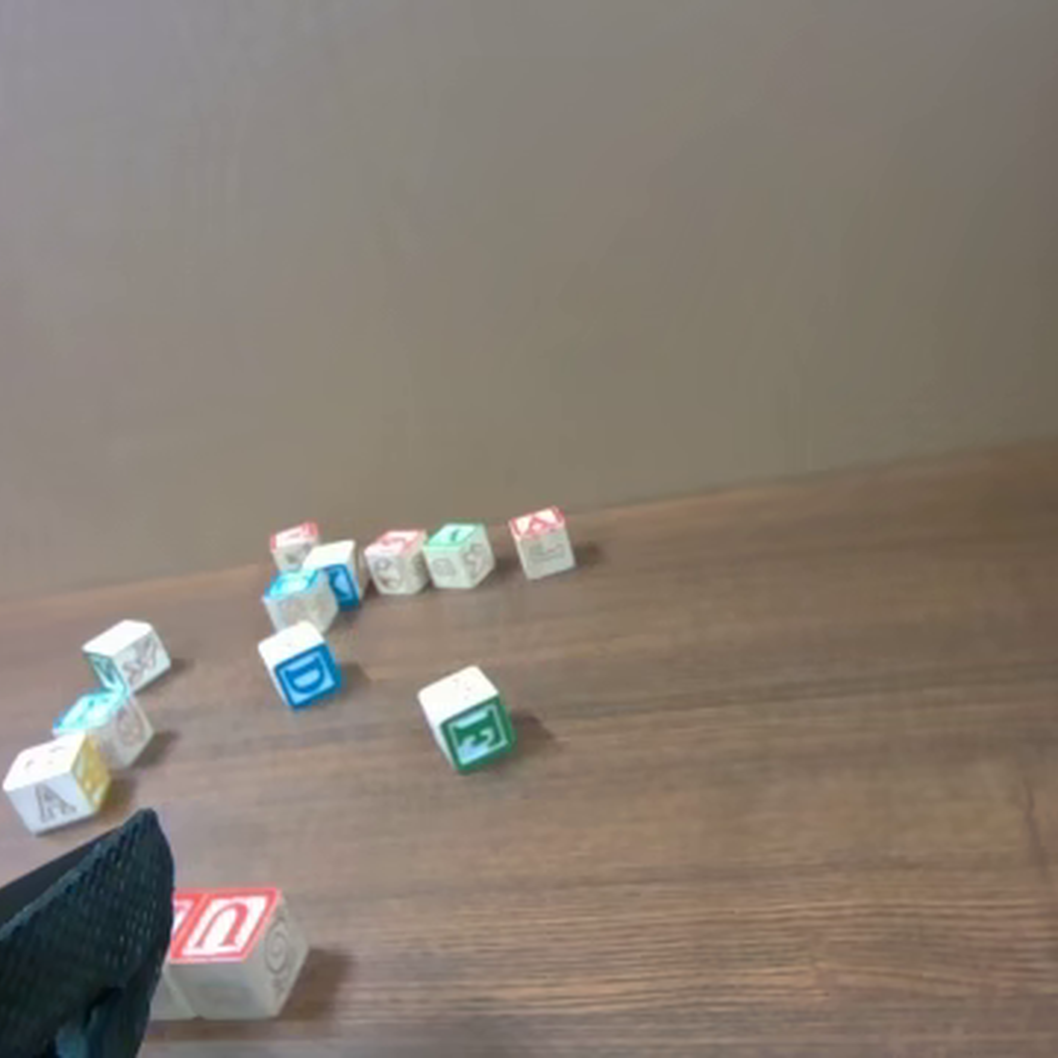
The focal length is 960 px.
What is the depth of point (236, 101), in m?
0.553
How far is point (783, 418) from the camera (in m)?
0.611
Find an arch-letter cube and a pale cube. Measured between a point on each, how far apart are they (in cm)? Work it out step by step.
Arch-letter cube: pixel (57, 783), depth ~ 43.8 cm
Pale cube: pixel (459, 559), depth ~ 58.0 cm
Gap across the image ~ 18.9 cm
Depth gap = 58.0 - 43.8 = 14.2 cm
Total distance = sqrt(gap across the image**2 + depth gap**2) = sqrt(18.9**2 + 14.2**2) = 23.6 cm
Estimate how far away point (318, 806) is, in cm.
42.0
